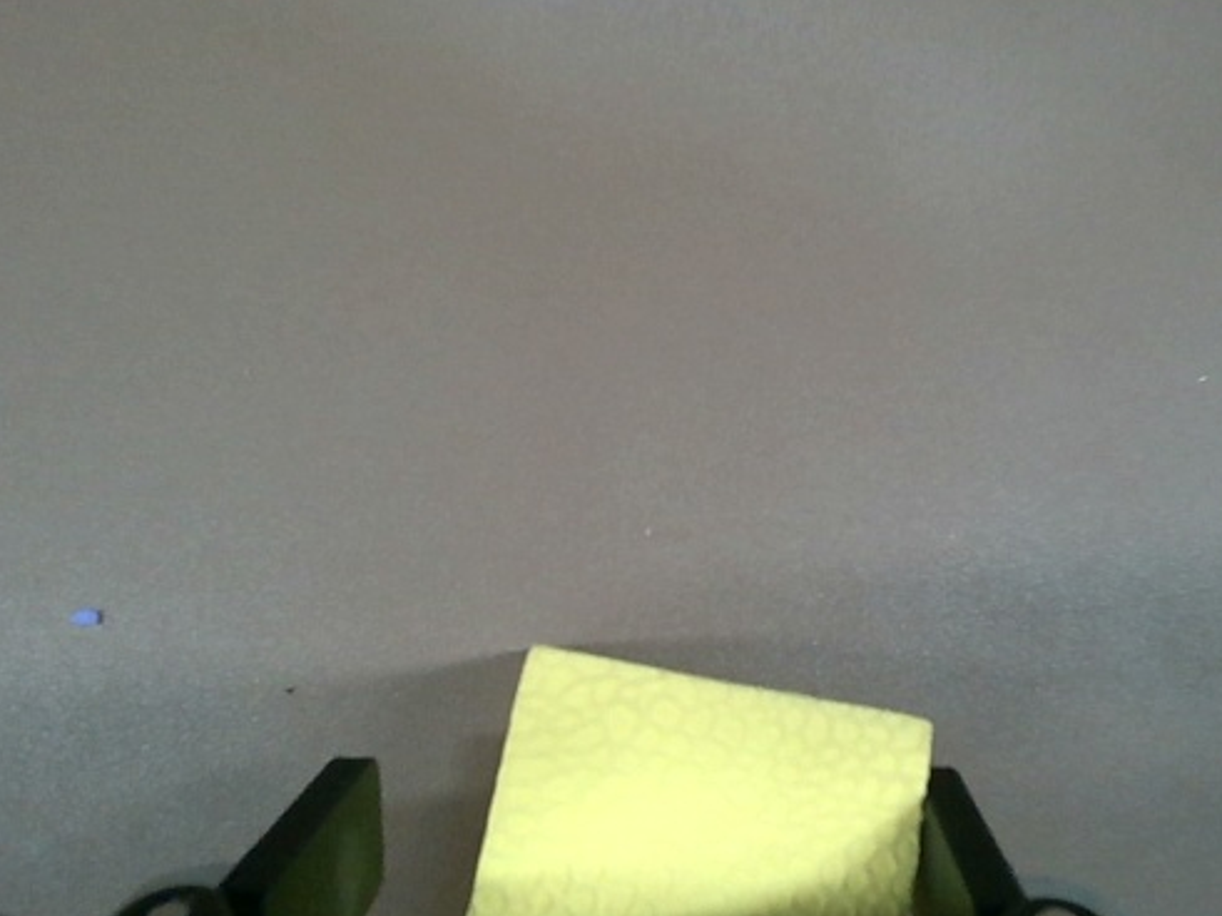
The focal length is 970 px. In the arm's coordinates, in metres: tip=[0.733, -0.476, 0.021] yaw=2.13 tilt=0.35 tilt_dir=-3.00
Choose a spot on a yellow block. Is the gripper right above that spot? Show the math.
Yellow block: at (698, 847)
Going straight down, the gripper lands at: (644, 820)
Gap right in the image ≈ 0.004 m
Gap up in the image ≈ 0.001 m
Image right, in the arm's axes = (cos(yaw), sin(yaw)) = (cos(2.13), sin(2.13)) = (-0.531, 0.848)
Image up, in the arm's axes = (-sin(yaw), cos(yaw)) = (-0.848, -0.531)
Move = gap right * image right + gap up * image up = 0.004 * (-0.531, 0.848) + 0.001 * (-0.848, -0.531) = (-0.003, 0.003) m
Goal = tip + move = (0.733, -0.476) + (-0.003, 0.003) = (0.730, -0.473) m
Distance to move = sqrt((-0.003)^2 + 0.003^2) = 0.004 m
Lined up (within 0.02 m)? 0.004 < 0.02, so yes
